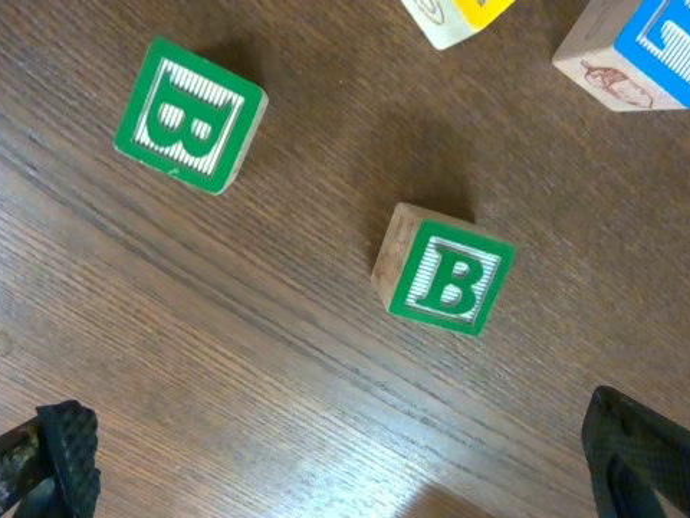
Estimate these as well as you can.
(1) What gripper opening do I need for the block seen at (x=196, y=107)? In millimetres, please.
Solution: Somewhere near 32 millimetres.
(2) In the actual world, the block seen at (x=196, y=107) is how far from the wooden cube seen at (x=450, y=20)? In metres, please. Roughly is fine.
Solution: Close to 0.07 metres.
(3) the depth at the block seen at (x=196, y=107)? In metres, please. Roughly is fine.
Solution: 0.12 metres or so.
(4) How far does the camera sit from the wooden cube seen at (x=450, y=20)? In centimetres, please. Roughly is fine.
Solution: Maybe 13 centimetres.
